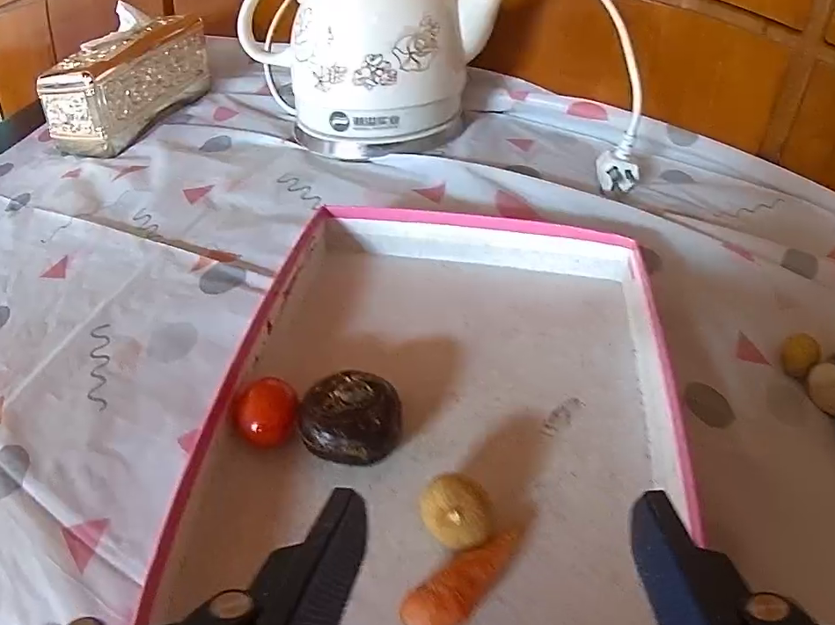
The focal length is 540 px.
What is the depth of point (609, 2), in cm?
34.5
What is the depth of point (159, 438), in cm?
21.3
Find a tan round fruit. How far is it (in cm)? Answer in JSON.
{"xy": [456, 512], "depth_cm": 18.4}
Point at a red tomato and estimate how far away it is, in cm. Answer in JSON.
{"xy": [265, 410], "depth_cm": 20.1}
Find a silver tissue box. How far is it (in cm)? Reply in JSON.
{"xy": [124, 97], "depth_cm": 38.1}
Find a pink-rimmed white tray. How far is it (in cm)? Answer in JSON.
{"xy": [589, 359], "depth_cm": 27.1}
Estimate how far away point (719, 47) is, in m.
0.398
